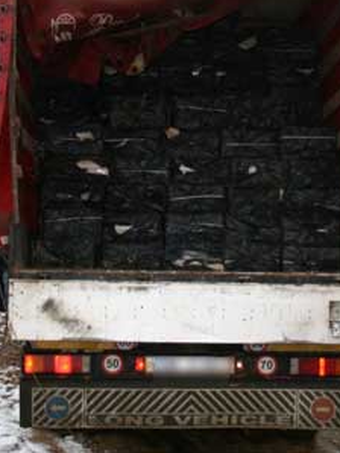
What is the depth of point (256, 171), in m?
5.449
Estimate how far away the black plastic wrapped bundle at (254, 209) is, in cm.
539.8
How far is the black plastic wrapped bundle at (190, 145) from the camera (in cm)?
558.6
